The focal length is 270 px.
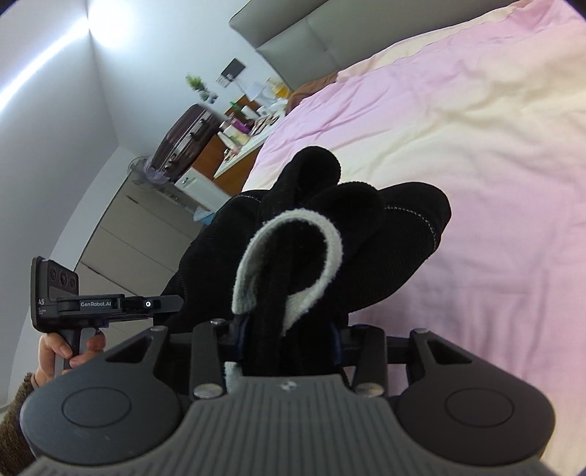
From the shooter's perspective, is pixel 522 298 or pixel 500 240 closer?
pixel 522 298

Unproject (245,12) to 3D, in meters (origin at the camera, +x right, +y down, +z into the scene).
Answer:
(-0.202, -1.039, 0.876)

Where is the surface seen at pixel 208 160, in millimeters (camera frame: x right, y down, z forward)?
(-551, -567, 1695)

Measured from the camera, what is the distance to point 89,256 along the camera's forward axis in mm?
2188

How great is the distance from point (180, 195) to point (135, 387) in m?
2.818

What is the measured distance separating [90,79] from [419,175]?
8.352 feet

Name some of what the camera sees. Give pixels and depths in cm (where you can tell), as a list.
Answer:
- pants (366, 234)
- grey waistband (293, 264)
- cluttered wooden bedside table (238, 147): 147.7 cm

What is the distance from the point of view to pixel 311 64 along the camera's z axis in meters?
0.956

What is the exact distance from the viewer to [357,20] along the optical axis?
0.700 metres

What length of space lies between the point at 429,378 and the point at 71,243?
307.8 centimetres

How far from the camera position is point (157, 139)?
7.138 feet

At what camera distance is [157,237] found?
263.6cm

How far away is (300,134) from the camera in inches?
28.66

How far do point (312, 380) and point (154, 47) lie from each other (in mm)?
2001

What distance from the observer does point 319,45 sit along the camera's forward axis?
2.829ft

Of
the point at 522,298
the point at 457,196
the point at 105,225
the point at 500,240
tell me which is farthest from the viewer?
the point at 105,225

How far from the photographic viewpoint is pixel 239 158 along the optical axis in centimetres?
137.3

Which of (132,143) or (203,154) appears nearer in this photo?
(203,154)
